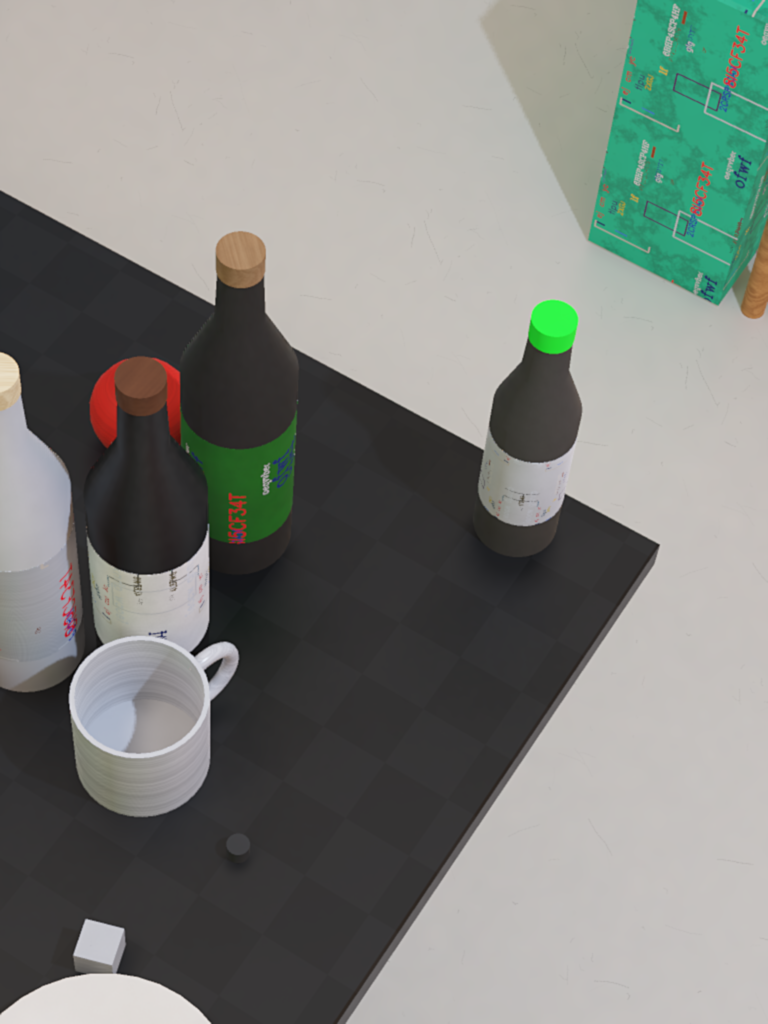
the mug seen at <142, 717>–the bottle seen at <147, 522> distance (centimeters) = 20
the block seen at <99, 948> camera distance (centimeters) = 139
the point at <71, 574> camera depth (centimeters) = 144
